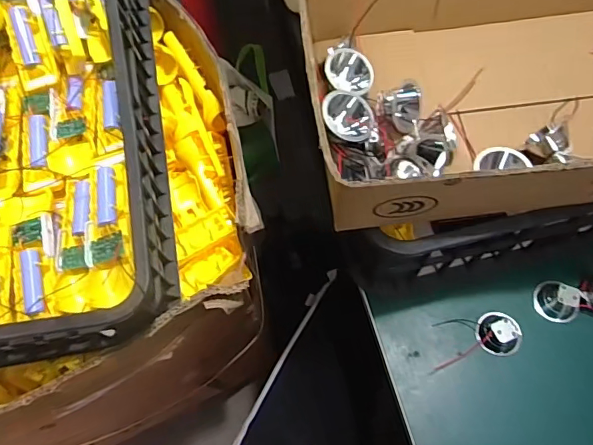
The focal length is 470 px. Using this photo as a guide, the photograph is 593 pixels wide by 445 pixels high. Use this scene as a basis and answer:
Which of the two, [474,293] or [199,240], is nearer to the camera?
[474,293]

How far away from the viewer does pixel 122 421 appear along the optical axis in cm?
80.3

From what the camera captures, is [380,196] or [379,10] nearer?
[380,196]

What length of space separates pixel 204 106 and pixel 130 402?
512mm

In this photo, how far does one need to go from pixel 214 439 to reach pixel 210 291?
2.476 ft

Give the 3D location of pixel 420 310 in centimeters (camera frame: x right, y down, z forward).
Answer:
(13.0, 9.2, 48.9)

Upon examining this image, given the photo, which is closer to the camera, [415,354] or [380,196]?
[380,196]

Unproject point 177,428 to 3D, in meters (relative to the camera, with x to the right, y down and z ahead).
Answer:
(-0.277, 0.477, 1.086)

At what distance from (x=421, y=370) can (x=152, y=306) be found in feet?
0.893

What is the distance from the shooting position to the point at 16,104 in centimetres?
56.8

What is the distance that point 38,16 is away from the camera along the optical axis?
543 millimetres

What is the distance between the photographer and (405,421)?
0.450 m

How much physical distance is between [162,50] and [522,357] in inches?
23.17

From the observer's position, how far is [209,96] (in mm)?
660

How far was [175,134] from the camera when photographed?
63.7 centimetres

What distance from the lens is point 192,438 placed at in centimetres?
108.3

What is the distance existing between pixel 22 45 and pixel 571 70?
595 mm

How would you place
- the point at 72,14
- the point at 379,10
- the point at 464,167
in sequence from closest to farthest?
1. the point at 464,167
2. the point at 379,10
3. the point at 72,14

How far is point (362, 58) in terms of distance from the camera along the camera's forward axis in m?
0.406

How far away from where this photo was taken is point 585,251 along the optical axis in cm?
49.5

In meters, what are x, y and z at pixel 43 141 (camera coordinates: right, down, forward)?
(-0.288, -0.092, 0.533)

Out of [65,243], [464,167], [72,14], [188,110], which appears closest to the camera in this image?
[464,167]

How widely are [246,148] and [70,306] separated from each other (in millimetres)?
888
